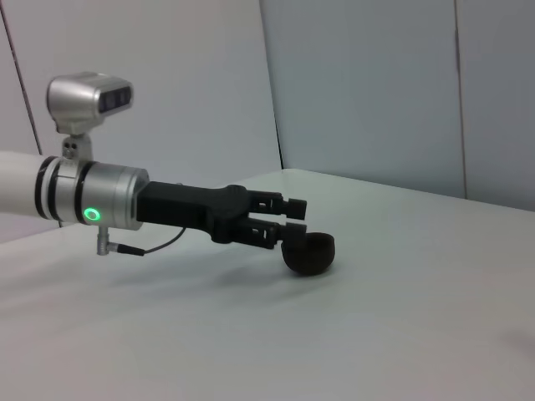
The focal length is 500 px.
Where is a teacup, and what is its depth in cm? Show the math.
Pixel: (309, 253)
Edges: (282, 254), (334, 254)
Span in the image = 334 - 282 = 52 px
Physical span ≈ 4.8 cm
Depth = focal length · physical span / span in the image = 500 · 4.8 / 52 = 46.2 cm
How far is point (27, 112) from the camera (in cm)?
73.8
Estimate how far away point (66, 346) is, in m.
0.41
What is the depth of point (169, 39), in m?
0.82
